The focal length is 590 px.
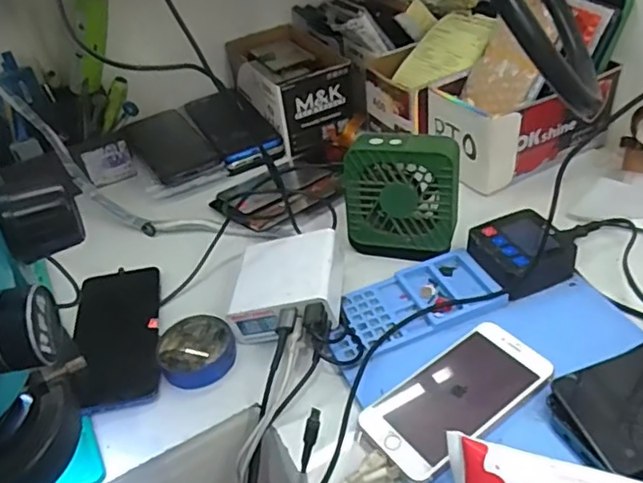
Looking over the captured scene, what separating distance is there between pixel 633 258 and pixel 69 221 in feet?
1.51

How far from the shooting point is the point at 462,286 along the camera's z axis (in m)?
0.50

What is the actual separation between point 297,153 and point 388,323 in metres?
0.31

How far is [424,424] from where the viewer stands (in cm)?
40.1

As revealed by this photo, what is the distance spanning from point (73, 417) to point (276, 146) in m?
0.46

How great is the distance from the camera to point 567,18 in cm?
52.9

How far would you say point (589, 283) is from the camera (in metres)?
0.50

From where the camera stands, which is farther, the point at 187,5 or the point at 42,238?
the point at 187,5

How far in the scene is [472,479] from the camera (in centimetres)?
34.0

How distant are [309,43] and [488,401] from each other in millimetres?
556

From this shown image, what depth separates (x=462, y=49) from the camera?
657 mm

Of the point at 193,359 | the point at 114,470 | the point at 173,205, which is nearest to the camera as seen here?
the point at 114,470

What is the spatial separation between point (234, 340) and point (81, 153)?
340mm

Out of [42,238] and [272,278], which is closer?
[42,238]

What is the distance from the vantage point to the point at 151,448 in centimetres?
42.1

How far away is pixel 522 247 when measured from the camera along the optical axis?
19.56 inches

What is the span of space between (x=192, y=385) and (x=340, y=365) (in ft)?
0.39

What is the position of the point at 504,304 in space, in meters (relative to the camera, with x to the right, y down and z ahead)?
(0.150, 0.052, 0.482)

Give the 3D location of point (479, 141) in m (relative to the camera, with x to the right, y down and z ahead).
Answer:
(0.159, -0.101, 0.593)

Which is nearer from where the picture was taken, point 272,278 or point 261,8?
point 272,278

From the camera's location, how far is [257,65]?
2.511ft

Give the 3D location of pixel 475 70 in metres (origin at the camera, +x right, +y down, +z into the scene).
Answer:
(0.166, -0.184, 0.634)

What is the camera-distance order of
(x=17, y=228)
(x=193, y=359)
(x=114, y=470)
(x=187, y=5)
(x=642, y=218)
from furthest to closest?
(x=187, y=5) > (x=642, y=218) > (x=193, y=359) > (x=114, y=470) > (x=17, y=228)
